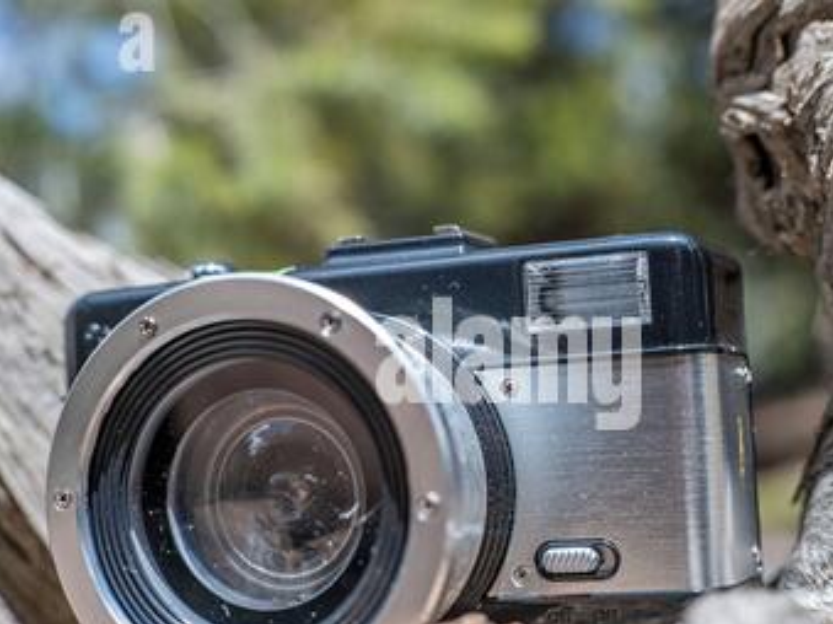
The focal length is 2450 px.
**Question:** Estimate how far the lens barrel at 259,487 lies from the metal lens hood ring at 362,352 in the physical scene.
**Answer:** Roughly 3.7 cm

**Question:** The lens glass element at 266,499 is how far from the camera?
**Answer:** Roughly 36.4 cm

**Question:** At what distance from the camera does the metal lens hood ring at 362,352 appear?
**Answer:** Roughly 33.9 cm

